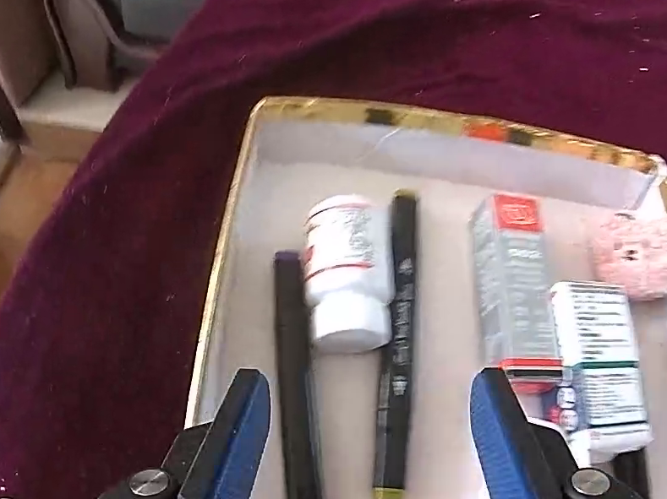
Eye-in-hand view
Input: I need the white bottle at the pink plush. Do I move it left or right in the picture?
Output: right
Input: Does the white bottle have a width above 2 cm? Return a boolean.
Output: true
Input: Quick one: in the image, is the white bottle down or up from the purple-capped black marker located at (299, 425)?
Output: up
